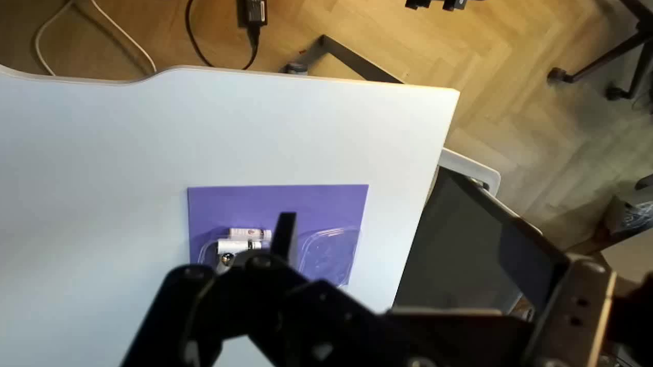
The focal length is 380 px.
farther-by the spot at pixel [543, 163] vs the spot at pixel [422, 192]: 125.0cm.
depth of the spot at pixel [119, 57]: 127.2cm.
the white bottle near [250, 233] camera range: 67.5cm.
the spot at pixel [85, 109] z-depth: 52.1cm.
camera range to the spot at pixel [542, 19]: 160.6cm.
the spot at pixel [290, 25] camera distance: 135.8cm.
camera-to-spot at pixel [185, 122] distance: 56.7cm.
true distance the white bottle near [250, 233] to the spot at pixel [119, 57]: 96.4cm.
